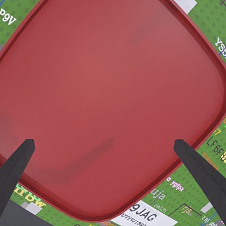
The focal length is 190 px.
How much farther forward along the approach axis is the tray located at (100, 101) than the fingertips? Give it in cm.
About 8.0 centimeters, forward only.
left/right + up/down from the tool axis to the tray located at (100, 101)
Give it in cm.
Adjust 0.2 centimeters left and 1.3 centimeters up.
